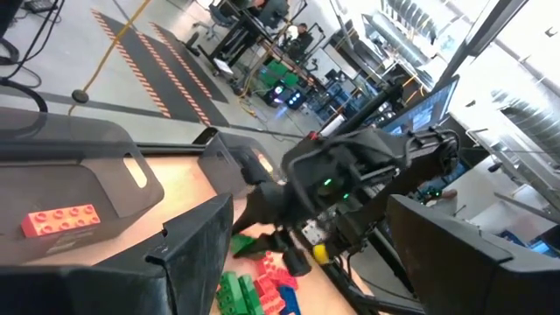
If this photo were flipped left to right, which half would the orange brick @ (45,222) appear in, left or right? Right
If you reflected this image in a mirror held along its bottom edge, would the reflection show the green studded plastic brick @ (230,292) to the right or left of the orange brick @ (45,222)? Right
